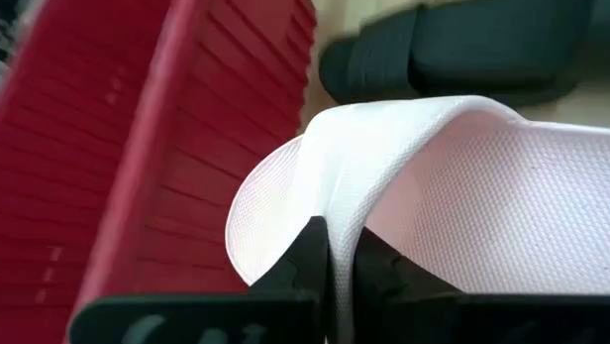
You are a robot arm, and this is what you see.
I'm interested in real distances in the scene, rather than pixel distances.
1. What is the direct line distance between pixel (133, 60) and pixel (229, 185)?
~18.9 inches
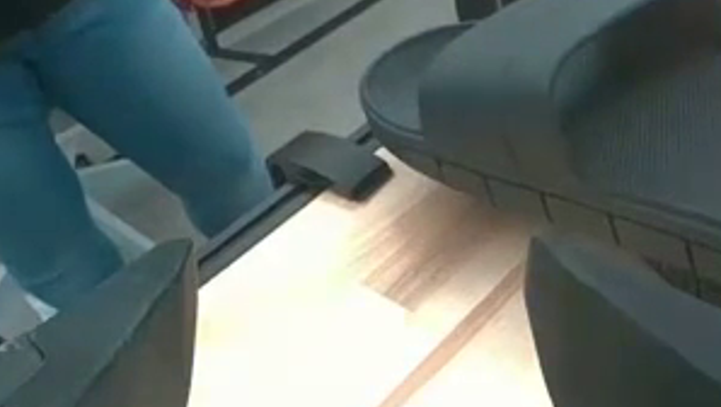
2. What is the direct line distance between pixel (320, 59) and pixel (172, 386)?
~87.4 inches
